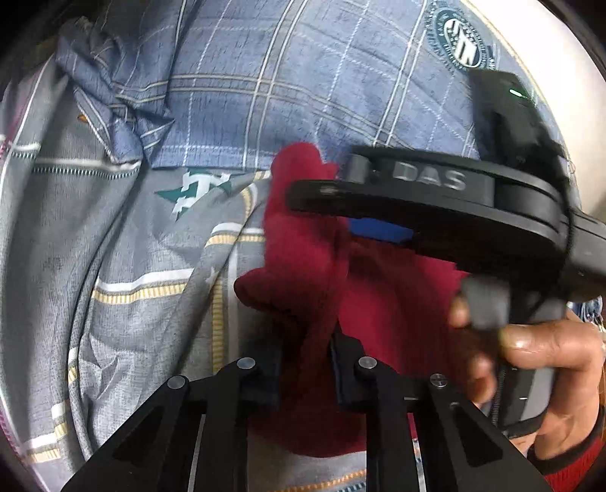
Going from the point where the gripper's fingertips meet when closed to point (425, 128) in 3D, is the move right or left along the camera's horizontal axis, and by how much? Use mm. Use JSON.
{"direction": "right", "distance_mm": 151}

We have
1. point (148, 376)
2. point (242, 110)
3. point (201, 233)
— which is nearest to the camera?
point (148, 376)

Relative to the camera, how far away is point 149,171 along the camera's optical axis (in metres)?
0.21

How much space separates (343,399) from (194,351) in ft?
0.32

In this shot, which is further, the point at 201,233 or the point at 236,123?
the point at 236,123

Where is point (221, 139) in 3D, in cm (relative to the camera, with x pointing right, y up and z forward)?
(-9.0, 12.7, 22.2)

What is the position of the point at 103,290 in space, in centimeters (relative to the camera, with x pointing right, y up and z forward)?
(-13.6, -2.3, 11.4)

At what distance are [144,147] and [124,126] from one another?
0.117 feet

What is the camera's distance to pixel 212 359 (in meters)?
0.12

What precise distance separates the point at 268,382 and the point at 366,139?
0.25 meters

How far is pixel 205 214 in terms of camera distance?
0.576ft

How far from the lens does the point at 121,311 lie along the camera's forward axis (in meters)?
0.11

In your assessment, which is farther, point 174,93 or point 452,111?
point 452,111

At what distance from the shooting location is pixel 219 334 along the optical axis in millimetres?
133

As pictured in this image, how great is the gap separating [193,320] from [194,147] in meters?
0.19

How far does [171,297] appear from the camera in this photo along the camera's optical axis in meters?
0.13

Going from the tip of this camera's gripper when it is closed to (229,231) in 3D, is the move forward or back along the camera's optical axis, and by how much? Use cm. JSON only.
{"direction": "forward", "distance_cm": 3.7}

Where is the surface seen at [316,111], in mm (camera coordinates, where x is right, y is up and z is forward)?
(13, 151, 212)

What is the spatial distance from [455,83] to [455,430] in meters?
0.36

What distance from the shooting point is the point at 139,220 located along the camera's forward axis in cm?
16.3

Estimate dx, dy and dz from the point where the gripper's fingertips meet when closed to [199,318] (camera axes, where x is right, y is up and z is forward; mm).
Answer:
(-65, -3, 1)

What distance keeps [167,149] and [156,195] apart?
6.4 cm

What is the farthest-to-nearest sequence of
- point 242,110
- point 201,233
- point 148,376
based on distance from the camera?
point 242,110, point 201,233, point 148,376

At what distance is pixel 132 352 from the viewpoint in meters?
0.10

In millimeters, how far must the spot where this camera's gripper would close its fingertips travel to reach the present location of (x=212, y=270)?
69

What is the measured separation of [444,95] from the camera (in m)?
0.21

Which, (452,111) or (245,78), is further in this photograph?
(452,111)
